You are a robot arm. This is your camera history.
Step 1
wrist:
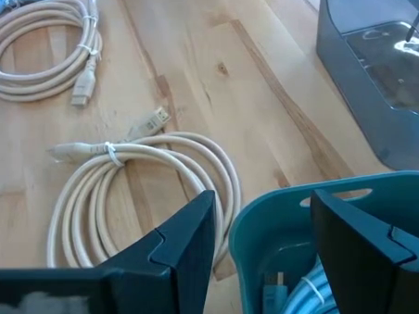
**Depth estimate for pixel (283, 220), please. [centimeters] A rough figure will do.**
21 centimetres

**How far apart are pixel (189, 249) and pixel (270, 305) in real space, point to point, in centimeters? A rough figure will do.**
16 centimetres

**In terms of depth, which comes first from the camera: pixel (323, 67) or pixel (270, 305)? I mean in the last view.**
pixel (270, 305)

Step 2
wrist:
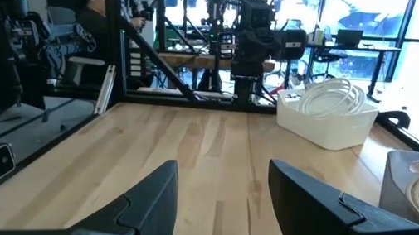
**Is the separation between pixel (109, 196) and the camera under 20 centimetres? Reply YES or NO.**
NO

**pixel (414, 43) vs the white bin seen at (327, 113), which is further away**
pixel (414, 43)

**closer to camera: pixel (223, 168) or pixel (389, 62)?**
pixel (223, 168)

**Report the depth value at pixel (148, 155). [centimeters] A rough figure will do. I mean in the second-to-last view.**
27 centimetres

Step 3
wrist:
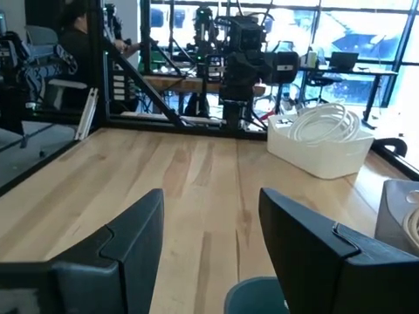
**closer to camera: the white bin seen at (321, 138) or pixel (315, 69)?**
the white bin seen at (321, 138)

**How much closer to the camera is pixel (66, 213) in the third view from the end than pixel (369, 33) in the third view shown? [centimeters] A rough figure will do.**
342 centimetres

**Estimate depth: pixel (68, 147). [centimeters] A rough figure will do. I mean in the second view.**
51 centimetres

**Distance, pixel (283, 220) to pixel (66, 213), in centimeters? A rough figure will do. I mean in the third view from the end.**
18 centimetres

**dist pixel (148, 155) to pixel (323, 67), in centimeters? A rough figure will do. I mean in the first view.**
21 centimetres

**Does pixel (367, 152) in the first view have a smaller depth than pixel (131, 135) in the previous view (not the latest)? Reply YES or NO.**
YES

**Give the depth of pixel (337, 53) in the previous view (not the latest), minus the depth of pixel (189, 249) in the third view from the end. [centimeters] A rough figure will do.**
370 centimetres

